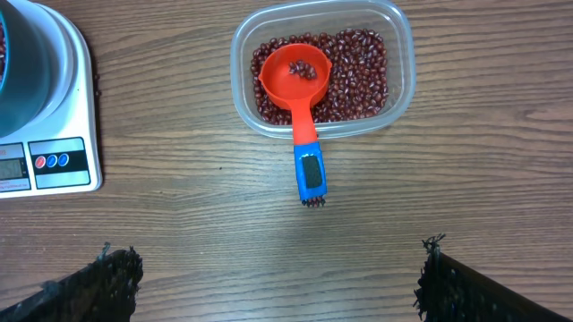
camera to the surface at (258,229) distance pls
0.327 m, roughly.

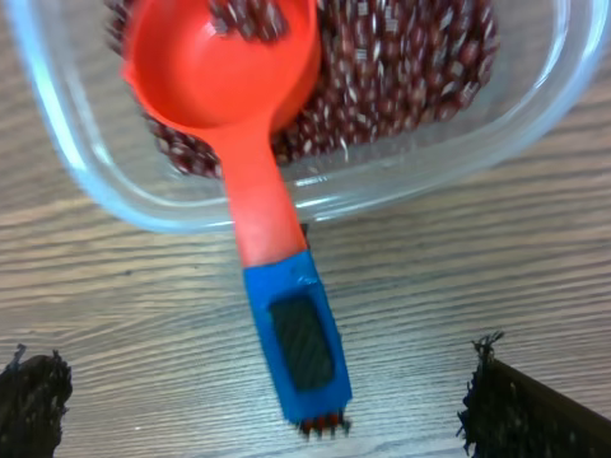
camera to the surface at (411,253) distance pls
0.200 m, roughly.

